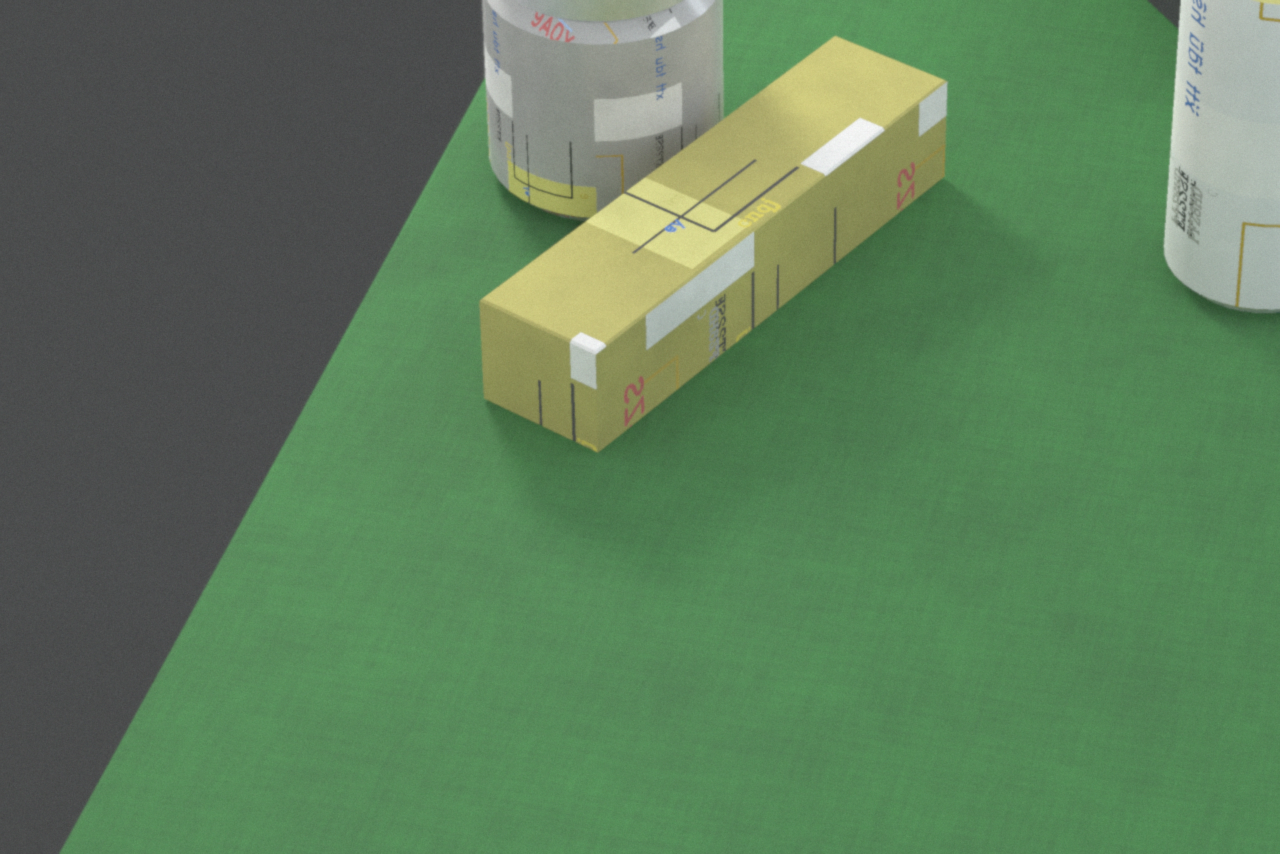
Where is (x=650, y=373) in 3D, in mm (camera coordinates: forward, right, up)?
(1439, 3, 17)

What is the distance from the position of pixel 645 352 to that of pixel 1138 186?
0.696 ft

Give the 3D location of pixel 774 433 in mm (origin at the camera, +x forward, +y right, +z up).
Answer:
(1439, 43, -2)

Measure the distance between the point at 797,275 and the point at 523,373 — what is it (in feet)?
0.366

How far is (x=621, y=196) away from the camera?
147.4cm

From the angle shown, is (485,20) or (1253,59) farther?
(485,20)

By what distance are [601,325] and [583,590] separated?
91 mm

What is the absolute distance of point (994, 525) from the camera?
1401 millimetres

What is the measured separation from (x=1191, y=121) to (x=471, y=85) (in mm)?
1879

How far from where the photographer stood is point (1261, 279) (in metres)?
1.470

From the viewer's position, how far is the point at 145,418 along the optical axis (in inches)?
117.76

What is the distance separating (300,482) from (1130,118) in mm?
344

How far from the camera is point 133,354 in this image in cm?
304.7

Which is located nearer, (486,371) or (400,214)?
(486,371)

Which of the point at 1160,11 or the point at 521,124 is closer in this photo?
the point at 521,124

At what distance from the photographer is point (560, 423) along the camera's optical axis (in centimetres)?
143.6

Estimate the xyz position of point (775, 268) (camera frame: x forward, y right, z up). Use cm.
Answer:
(147.9, 4.5, 5.2)

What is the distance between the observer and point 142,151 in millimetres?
3239

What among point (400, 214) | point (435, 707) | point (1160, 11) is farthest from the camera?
point (400, 214)

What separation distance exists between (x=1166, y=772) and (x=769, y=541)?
15.7 cm

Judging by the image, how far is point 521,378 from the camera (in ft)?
4.715

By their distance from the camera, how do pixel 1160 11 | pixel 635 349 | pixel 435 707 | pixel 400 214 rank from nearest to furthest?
pixel 435 707 < pixel 635 349 < pixel 1160 11 < pixel 400 214

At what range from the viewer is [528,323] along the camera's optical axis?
4.661 ft
